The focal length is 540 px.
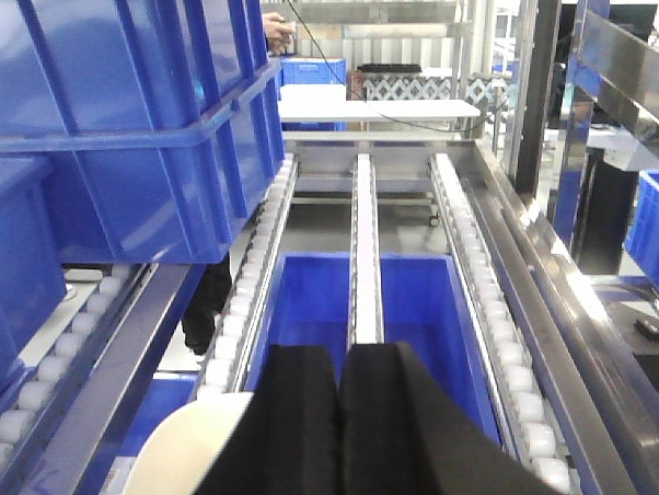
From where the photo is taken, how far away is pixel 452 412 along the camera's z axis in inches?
3.41

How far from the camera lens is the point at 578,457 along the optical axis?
0.419 m

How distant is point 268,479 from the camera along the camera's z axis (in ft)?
0.244

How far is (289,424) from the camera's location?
8.6cm

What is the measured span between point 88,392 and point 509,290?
45.7cm

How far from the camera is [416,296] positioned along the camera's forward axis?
1063mm

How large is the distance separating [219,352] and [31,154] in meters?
0.293

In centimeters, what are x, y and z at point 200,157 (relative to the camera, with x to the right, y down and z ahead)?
(-14.0, -9.9, 59.1)

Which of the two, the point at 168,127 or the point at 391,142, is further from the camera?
the point at 391,142

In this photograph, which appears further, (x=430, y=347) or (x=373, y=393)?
(x=430, y=347)

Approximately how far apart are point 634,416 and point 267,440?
17.12 inches

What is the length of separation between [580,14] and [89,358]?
2.699ft

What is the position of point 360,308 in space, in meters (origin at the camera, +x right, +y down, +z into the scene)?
(0.036, 0.069, 0.611)

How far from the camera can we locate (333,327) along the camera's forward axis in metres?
1.098

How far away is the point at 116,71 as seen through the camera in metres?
0.539

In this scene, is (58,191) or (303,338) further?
(303,338)

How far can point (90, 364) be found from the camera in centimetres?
58.0
